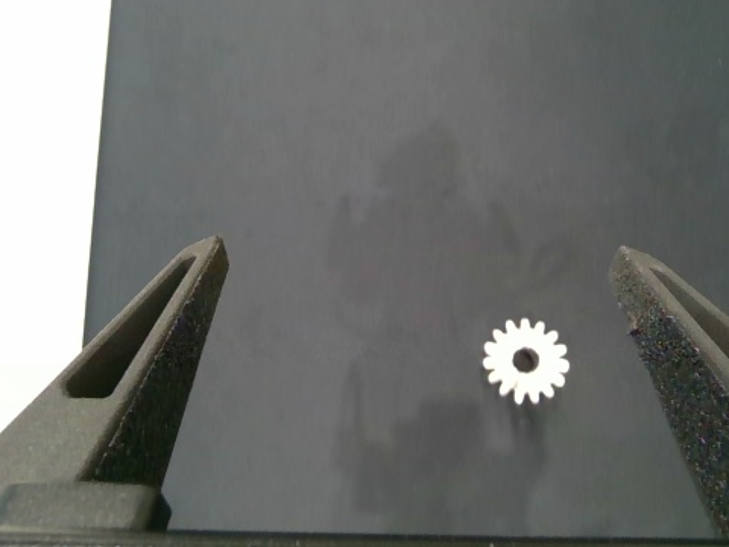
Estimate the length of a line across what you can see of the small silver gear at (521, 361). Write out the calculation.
Physical span ≈ 4.7 cm
Opposite edges: (485, 369), (563, 354)
Apparent span = √((563 - 485)² + (369 - 354)²) = 79 px
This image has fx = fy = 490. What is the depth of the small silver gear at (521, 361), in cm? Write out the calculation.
Depth = focal length · physical span / apparent span = 490 · 4.7 / 79 = 29.2 cm
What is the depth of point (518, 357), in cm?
31.4
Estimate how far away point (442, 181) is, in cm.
36.7
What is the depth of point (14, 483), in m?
0.06
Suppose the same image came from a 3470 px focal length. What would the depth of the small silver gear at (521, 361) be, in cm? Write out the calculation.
Depth = focal length · physical span / apparent span = 3470 · 4.7 / 79 = 206.4 cm
